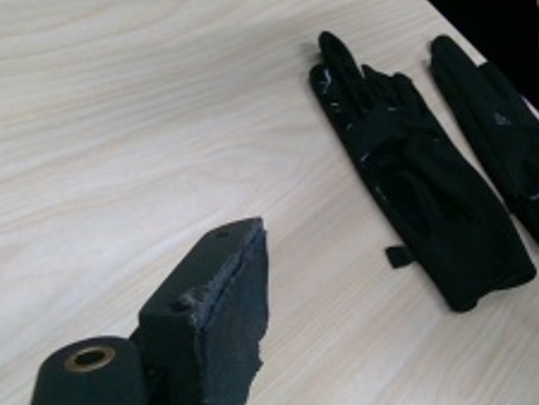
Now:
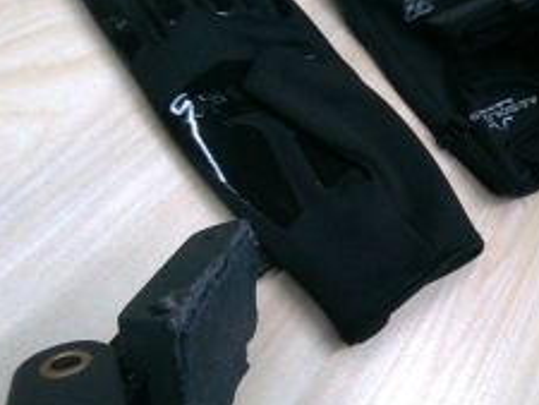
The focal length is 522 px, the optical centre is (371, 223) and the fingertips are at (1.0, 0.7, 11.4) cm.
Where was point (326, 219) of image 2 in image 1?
[445, 238]
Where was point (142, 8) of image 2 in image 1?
[350, 101]
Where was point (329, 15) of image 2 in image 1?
[445, 115]
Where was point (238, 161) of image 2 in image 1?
[397, 197]
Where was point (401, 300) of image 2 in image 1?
[486, 291]
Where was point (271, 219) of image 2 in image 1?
[416, 232]
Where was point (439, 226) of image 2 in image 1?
[509, 253]
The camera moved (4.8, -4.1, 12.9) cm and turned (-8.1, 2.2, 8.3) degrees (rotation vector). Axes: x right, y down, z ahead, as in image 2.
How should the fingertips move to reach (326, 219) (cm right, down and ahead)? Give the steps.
Same point in image 1: (445, 238)
Lens distortion: small
Without the rotation = (445, 238) rotated by (8.1, -2.2, -8.3) degrees = (421, 155)
Disparity in x = 421 - 326 = 95 px
Pixels from centre = 421 - 371 = 50 px
Depth = (focal length × move right - pixels from centre × move ahead) / disparity = (522 × 4.8 - 50 × 12.9) / 95 = (2505.6 - 645) / 95 = 1860.6 / 95 = 19.6 cm
Right of the camera = (x - centre x) × depth / focal length = (326 - 371) × 19.6 / 522 = -1.7 cm
Down from the camera = (y - centre y) × depth / focal length = (219 - 223) × 19.6 / 522 = -0.2 cm
Offset = (right, down, depth) - fingertips = (-1.7, -0.2, 19.6) - (1.0, 0.7, 11.4) = (-2.7, -0.9, 8.2) cm
If I closed now, would that point be between the fingertips? no
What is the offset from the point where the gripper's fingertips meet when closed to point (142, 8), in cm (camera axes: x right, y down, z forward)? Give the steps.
Same point in image 1: (350, 101)
Lens distortion: small
Without the rotation = (350, 101) rotated by (8.1, -2.2, -8.3) degrees = (305, 26)
Disparity in x = 305 - 142 = 163 px
Pixels from centre = 305 - 371 = -66 px
Depth = (focal length × move right - pixels from centre × move ahead) / disparity = (522 × 4.8 - (-66) × 12.9) / 163 = (2505.6 - (-851.4)) / 163 = 3357 / 163 = 20.6 cm
Right of the camera = (x - centre x) × depth / focal length = (142 - 371) × 20.6 / 522 = -9.0 cm
Down from the camera = (y - centre y) × depth / focal length = (8 - 223) × 20.6 / 522 = -8.5 cm
Offset = (right, down, depth) - fingertips = (-9.0, -8.5, 20.6) - (1.0, 0.7, 11.4) = (-10.0, -9.2, 9.2) cm
If I closed now, would that point be between the fingertips? no
